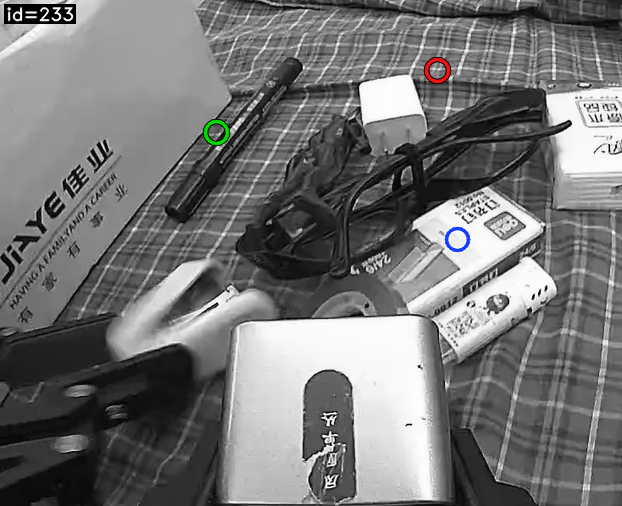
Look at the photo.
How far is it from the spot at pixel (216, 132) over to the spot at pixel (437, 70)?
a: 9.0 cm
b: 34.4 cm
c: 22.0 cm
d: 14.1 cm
d
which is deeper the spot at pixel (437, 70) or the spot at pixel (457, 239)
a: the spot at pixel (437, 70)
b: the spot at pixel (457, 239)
a
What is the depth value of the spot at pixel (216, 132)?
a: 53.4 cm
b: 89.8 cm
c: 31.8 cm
c
